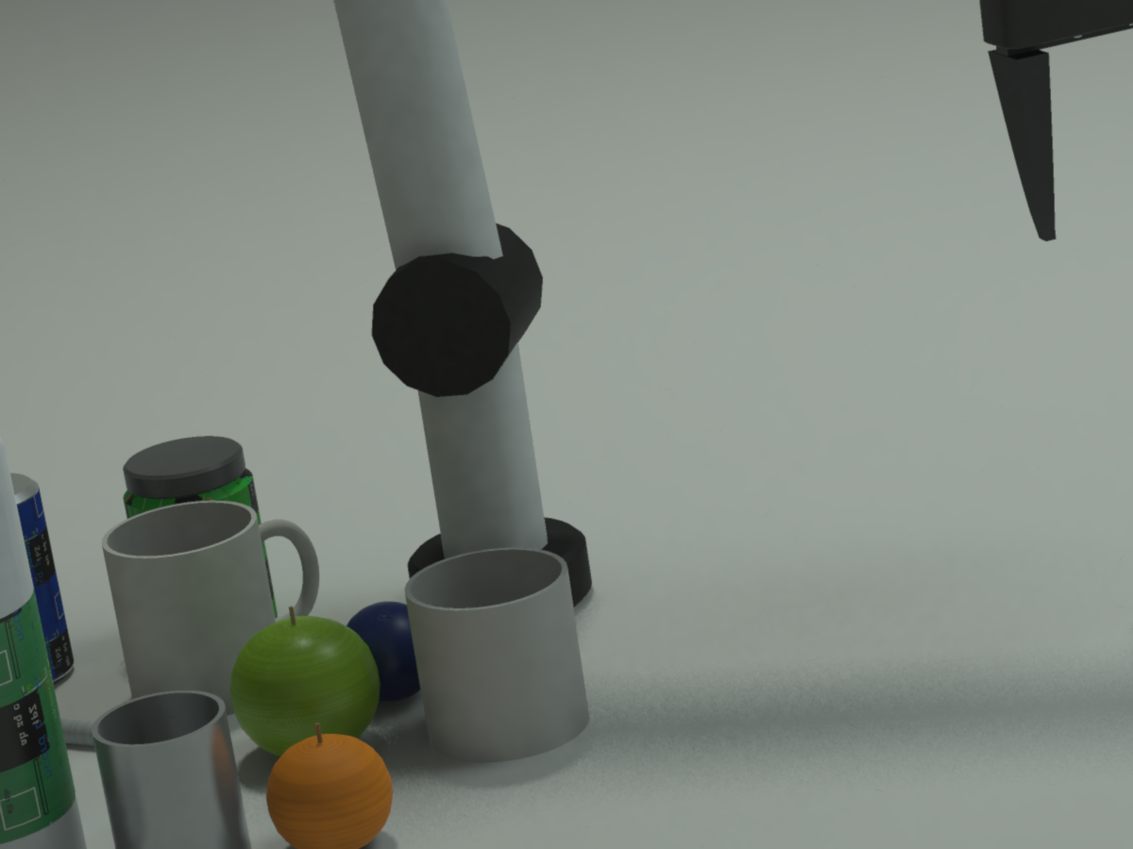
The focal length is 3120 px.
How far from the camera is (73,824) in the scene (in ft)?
5.238

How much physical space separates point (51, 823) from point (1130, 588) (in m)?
0.627

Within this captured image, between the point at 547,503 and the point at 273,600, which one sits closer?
the point at 273,600

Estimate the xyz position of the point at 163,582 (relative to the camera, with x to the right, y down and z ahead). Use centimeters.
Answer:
(-22.7, 8.9, 175.7)

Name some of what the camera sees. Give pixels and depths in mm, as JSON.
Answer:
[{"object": "mug", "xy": [498, 654], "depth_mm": 1654}]

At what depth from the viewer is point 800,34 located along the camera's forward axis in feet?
11.047

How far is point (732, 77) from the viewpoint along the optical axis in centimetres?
320.8

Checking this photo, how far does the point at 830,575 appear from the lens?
1.863 meters

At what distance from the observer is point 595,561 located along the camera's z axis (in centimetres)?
193.9

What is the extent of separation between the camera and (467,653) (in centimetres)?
165.5

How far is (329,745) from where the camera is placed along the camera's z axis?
1.577 metres

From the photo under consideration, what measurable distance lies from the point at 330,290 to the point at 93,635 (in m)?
0.745

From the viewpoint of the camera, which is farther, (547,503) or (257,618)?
(547,503)

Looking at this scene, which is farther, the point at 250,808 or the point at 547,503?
the point at 547,503

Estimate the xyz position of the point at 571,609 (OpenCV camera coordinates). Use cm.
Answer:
(0.3, 10.0, 168.5)

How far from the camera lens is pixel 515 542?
6.089 ft

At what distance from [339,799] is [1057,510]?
562mm

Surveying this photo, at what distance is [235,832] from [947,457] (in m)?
0.645
